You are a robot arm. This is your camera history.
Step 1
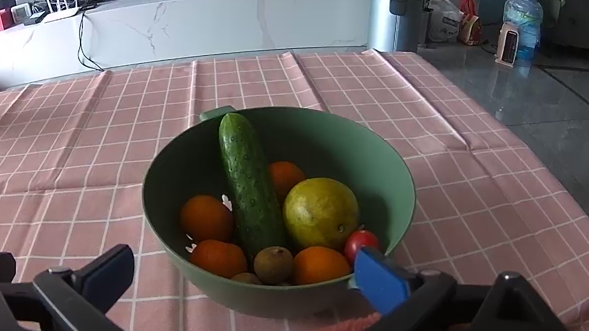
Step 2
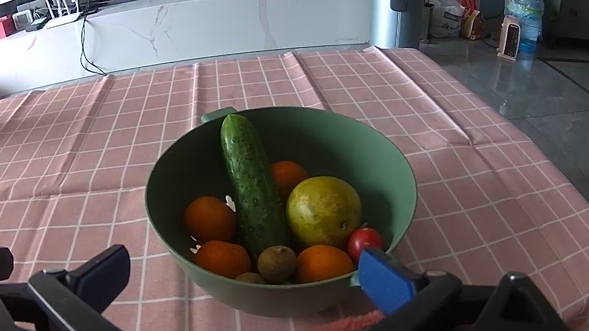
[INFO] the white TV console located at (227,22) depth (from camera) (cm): 174.3
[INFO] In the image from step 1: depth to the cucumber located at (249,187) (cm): 29.2
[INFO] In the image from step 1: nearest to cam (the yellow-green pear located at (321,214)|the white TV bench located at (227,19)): yellow-green pear
